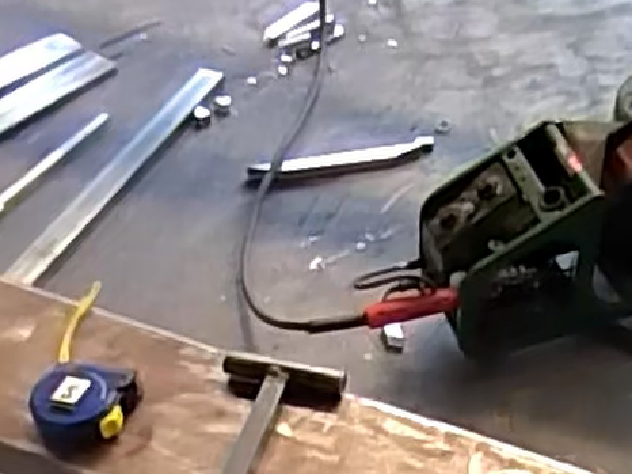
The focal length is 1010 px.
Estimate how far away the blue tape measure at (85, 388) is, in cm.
79.0
